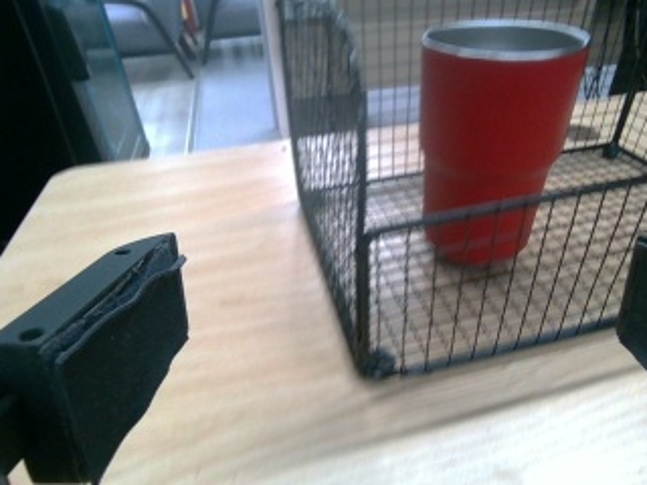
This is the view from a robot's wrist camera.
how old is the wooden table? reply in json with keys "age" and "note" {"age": null, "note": "can't tell the table's age from a photo"}
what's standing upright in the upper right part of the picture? it's a red tumbler with a silver rim.
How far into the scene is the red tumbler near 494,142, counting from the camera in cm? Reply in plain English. The estimated depth of the red tumbler near 494,142 from the camera is 21.5 cm.
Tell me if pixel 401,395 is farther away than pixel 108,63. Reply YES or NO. NO
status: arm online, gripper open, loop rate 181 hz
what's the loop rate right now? 181 hz
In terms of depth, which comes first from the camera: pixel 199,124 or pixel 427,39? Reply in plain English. Of pixel 199,124 and pixel 427,39, nearest the camera position is pixel 427,39.
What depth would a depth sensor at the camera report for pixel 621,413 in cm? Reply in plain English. Along the camera's viewing axis, pixel 621,413 is 20.3 cm out.
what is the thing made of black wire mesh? it's an open wire basket.
